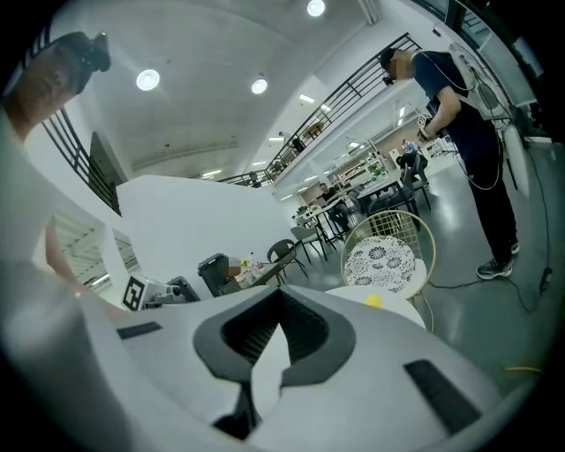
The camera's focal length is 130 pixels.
Q: Need depth of pixel (285, 157) from the camera. Measure in m.
A: 5.38
Q: between pixel (211, 273) and pixel (214, 140) which is further from camera
A: pixel (214, 140)
Q: What depth would a depth sensor at the camera report for pixel (267, 173)? Measure in m.
A: 6.18
Q: i need the depth for pixel (207, 213)
Measure in m.
A: 2.64
Q: From this vantage point, how far off is pixel (357, 205)? Measure in m.
A: 1.81
